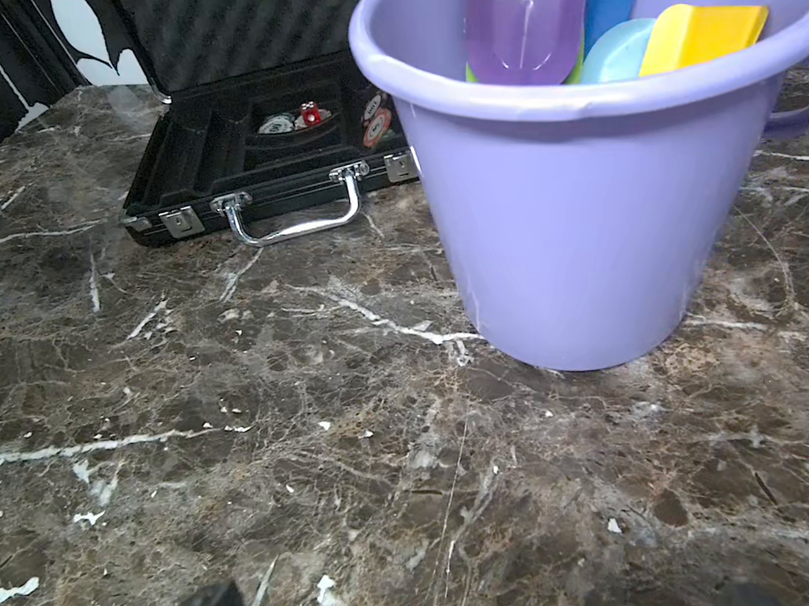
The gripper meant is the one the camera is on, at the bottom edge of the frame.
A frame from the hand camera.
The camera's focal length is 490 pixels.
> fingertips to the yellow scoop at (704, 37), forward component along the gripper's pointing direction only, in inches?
9.2
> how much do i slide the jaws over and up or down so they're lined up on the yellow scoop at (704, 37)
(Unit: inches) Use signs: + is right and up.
+4.7, +3.9
